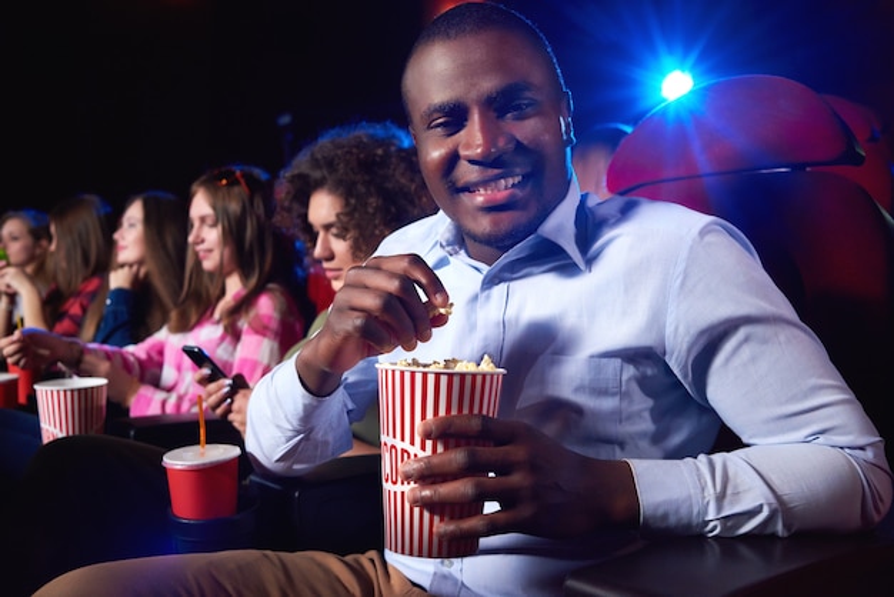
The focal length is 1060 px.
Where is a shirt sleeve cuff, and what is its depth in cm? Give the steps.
Position in the image: (667, 497)
Opposite edges: (649, 460), (686, 533)
Size in the image = √((686 − 649)² + (533 − 460)²) = 82 px
Physical size ≈ 8.0 cm
Depth = focal length × physical size ÷ size in the image = 1060 × 8.0 ÷ 82 = 103.4 cm
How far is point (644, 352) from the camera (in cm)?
116.6
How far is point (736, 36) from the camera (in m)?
2.175
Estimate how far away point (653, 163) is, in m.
1.403
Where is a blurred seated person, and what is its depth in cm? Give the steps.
Position in the image: (352, 207)
Opposite edges: (352, 450), (357, 124)
Size in the image = √((357 − 352)² + (450 − 124)²) = 326 px
Physical size ≈ 60.8 cm
Depth = focal length × physical size ÷ size in the image = 1060 × 60.8 ÷ 326 = 197.7 cm
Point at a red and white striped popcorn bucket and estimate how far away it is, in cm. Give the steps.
Position in the image: (406, 444)
Opposite edges: (413, 554), (436, 369)
Size in the image = √((436 − 413)² + (554 − 369)²) = 186 px
Physical size ≈ 17.5 cm
Depth = focal length × physical size ÷ size in the image = 1060 × 17.5 ÷ 186 = 99.7 cm
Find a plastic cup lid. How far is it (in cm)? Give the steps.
Position in the image: (200, 456)
Opposite edges: (162, 460), (240, 450)
Size in the image = √((240 − 162)² + (460 − 450)²) = 79 px
Physical size ≈ 9.9 cm
Depth = focal length × physical size ÷ size in the image = 1060 × 9.9 ÷ 79 = 132.8 cm
